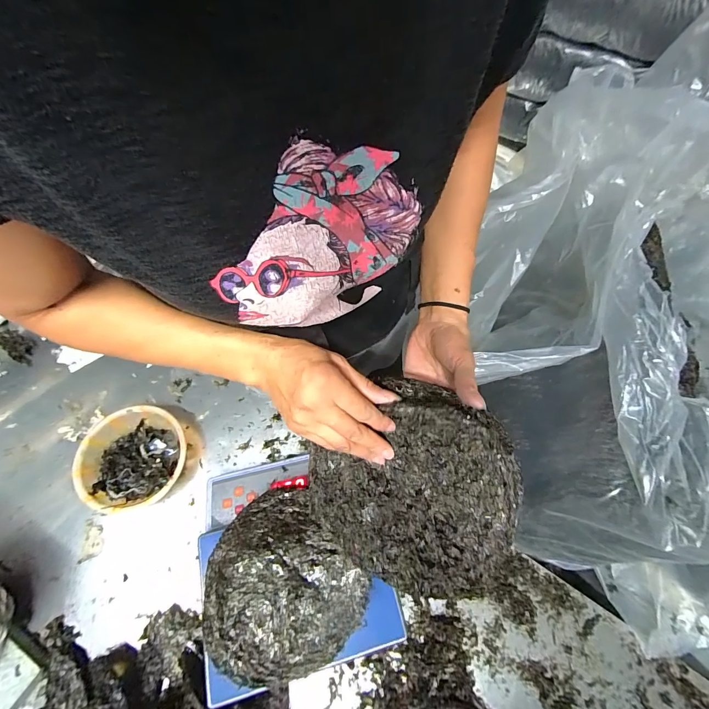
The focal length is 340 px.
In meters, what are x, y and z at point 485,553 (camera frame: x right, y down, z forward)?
(0.111, 0.168, 0.291)

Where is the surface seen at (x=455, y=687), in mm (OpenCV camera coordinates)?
(162, 534, 552)

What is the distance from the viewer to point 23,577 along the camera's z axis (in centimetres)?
59.7

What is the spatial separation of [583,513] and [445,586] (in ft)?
1.005

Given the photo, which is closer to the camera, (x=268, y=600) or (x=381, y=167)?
(x=381, y=167)

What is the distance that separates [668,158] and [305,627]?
115.9 centimetres

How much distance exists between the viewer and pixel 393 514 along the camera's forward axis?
341 mm

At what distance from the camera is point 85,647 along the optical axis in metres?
0.553

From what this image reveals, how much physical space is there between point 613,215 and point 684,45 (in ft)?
3.062

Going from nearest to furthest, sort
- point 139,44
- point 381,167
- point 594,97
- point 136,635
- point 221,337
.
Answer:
1. point 139,44
2. point 381,167
3. point 221,337
4. point 136,635
5. point 594,97

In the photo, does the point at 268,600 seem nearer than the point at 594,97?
Yes

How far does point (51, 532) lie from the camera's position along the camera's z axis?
0.607m

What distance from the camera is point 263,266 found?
0.771 feet

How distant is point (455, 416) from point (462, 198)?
0.777 ft

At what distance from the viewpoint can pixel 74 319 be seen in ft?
1.031

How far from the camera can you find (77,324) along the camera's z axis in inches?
12.52

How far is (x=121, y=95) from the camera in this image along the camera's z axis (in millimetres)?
141

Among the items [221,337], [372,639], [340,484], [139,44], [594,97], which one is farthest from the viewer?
[594,97]

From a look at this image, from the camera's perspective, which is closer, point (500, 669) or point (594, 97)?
point (500, 669)

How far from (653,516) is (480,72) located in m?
0.548

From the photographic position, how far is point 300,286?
0.859ft

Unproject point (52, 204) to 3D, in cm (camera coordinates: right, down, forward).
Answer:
(-15.1, -7.5, 17.3)

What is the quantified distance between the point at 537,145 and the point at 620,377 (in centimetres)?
53.9
